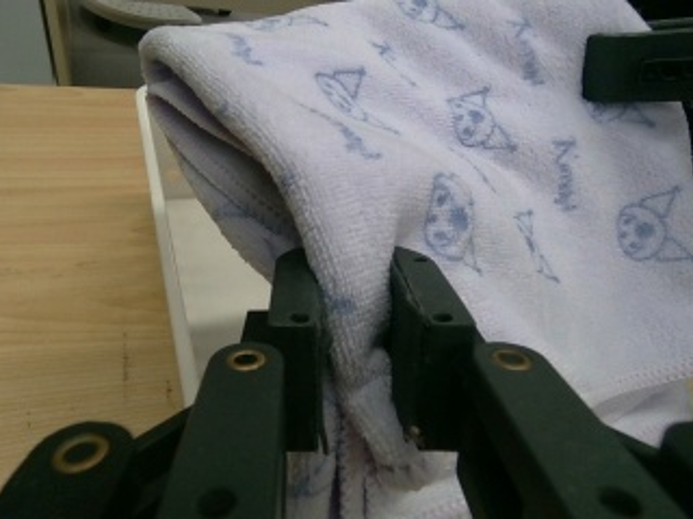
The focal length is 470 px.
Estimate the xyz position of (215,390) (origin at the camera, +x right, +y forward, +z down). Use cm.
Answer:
(-1.8, 6.2, 1.8)

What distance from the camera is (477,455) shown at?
0.247ft

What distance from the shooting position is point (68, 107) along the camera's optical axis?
14.26 inches

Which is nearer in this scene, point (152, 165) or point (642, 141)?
point (642, 141)

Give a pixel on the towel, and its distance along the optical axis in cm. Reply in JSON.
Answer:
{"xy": [494, 163], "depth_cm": 17.0}

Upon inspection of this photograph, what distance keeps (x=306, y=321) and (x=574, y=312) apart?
125 millimetres

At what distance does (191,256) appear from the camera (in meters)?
0.292

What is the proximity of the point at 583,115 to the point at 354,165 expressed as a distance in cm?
12.7

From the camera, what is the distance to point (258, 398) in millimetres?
61

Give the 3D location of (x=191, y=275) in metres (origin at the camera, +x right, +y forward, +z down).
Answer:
(-0.095, 0.281, 0.010)

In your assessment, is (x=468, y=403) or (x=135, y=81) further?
(x=135, y=81)

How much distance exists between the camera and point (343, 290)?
0.300 ft

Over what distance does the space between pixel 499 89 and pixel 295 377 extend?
14.4 cm

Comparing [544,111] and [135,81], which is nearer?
[544,111]

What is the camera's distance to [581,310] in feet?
0.562

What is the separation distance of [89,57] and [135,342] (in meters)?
1.543

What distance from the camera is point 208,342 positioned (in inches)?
10.01

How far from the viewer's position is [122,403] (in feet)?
0.720
